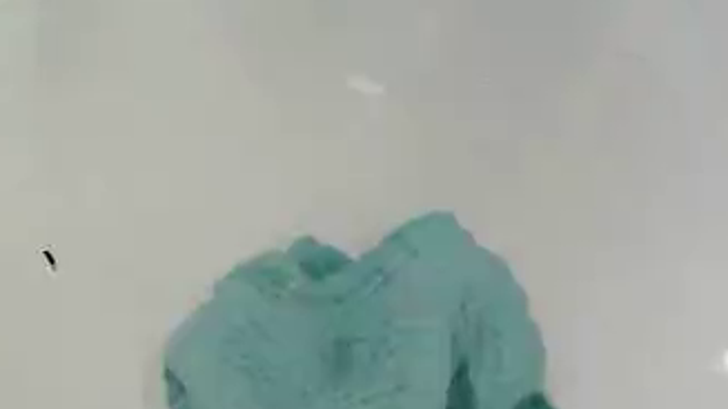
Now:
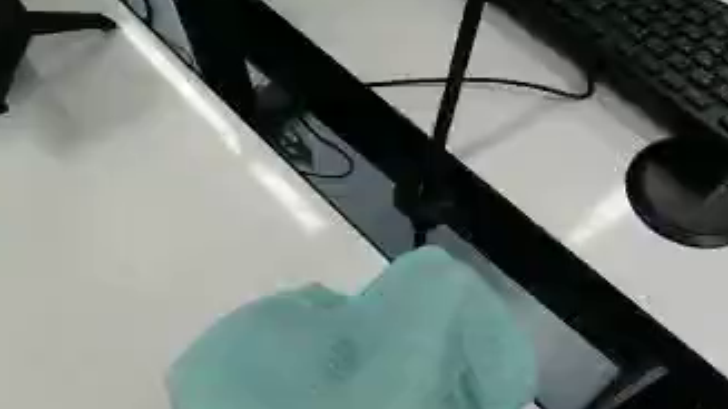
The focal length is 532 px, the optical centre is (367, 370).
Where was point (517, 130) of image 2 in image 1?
out of view
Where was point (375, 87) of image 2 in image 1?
out of view
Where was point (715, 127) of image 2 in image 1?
out of view
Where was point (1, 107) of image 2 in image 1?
out of view
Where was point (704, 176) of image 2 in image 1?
out of view
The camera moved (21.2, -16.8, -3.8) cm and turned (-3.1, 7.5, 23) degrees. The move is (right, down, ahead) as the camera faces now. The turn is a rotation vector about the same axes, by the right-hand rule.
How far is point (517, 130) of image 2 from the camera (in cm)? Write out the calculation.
Match in image 1: out of view, so can't triangulate
Estimated depth ≈ 37.8 cm
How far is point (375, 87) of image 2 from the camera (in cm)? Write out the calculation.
Match in image 1: out of view, so can't triangulate
Estimated depth ≈ 39.4 cm
